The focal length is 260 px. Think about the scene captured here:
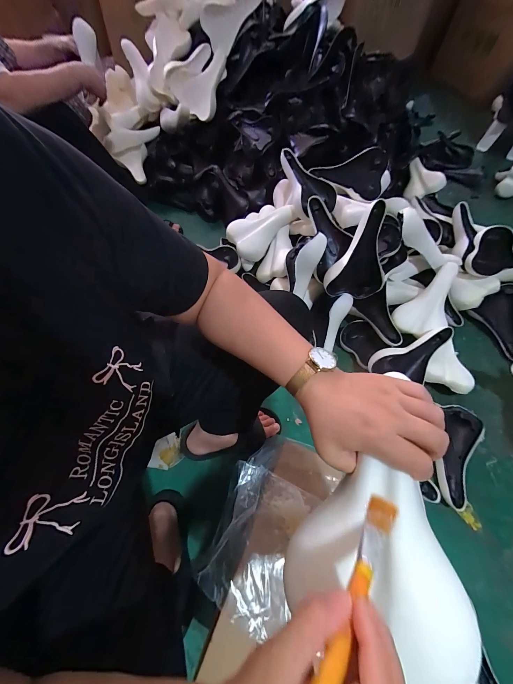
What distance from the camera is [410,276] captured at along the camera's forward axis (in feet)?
2.982

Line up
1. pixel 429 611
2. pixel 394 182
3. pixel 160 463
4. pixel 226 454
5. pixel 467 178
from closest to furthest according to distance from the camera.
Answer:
pixel 429 611
pixel 160 463
pixel 226 454
pixel 394 182
pixel 467 178

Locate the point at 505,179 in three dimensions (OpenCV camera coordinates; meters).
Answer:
(1.155, -0.755, 1.228)

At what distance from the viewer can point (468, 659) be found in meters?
0.200

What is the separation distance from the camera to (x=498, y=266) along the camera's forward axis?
0.869 metres

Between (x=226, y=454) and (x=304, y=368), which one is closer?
(x=304, y=368)

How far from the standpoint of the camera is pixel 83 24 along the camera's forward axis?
0.739 m

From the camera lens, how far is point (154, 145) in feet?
3.717

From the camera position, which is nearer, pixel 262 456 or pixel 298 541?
pixel 298 541

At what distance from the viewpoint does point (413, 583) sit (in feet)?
0.744

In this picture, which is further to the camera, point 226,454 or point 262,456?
point 226,454

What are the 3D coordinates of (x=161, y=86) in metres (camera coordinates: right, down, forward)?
(-0.387, -1.038, 1.073)

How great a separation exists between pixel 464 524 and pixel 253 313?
2.528 ft

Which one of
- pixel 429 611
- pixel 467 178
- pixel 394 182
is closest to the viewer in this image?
pixel 429 611

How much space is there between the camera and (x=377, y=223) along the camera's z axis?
2.239 feet

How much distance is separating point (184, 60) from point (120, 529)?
4.758 ft

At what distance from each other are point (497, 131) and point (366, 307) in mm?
1523

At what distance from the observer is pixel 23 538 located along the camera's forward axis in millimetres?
189

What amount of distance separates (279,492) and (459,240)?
1055 millimetres

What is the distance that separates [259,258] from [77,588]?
2.863 ft

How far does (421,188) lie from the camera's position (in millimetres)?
1042

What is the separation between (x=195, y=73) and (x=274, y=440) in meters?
1.304

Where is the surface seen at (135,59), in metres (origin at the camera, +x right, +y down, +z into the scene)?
(-0.461, -1.078, 1.009)
